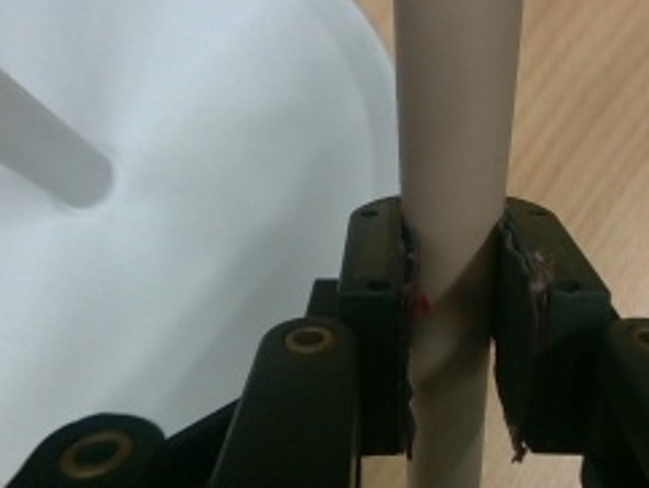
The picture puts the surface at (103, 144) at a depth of 20.0cm.
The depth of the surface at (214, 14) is 20.5cm.
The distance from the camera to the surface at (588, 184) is 18.2cm.
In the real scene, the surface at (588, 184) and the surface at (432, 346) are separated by 11.6cm, point to point.
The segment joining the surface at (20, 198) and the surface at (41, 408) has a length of 6.7cm.
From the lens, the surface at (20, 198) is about 20.0cm away.
